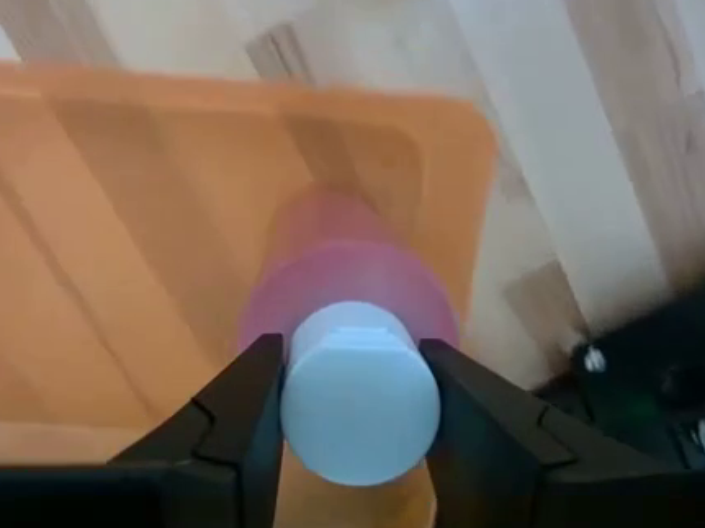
Prompt: I'm trying to figure out if point (216, 239) or the red paint bottle at pixel (355, 322) is closer to the camera. Which?
Response: red paint bottle at pixel (355, 322)

Prompt: How far is the red paint bottle at pixel (355, 322) from point (663, 298)? Give it in m. Leave out the unit.
Response: 0.242

Prompt: Let me check the distance from point (540, 13) to point (216, 239). Give it in m. Leave out the unit.
Response: 0.178

Prompt: How far does the camera sit from point (700, 161)? Give it in m. Leave out the unit.
Response: 0.266

Prompt: Which lies at a shorter distance from the camera: point (663, 298) or point (540, 13)?
Response: point (540, 13)

Prompt: What's the distance from my viewpoint to point (197, 414)? Give it in m. Leave out the unit.
Response: 0.070

Prompt: how far away is point (581, 211) from the camera in this shot
Give it in m. Leave out the unit.
Response: 0.266

